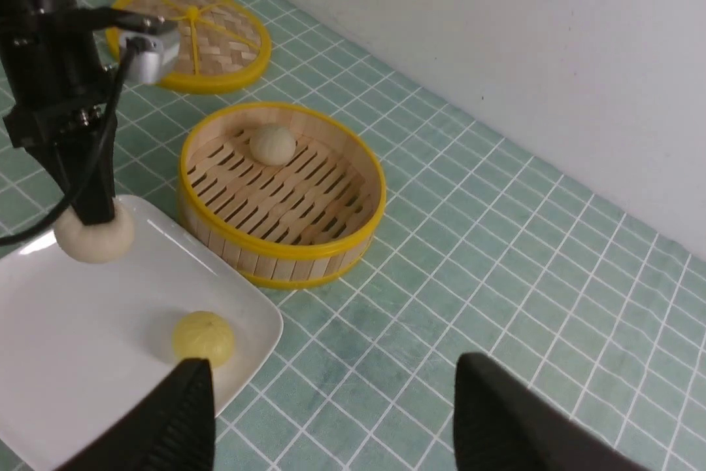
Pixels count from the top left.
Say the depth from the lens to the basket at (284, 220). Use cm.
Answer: Roughly 64.2 cm.
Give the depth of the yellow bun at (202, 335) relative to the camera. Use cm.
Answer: It's roughly 51.1 cm from the lens.
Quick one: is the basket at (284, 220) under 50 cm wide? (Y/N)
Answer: Y
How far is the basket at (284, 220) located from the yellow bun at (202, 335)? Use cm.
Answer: ~18.0 cm
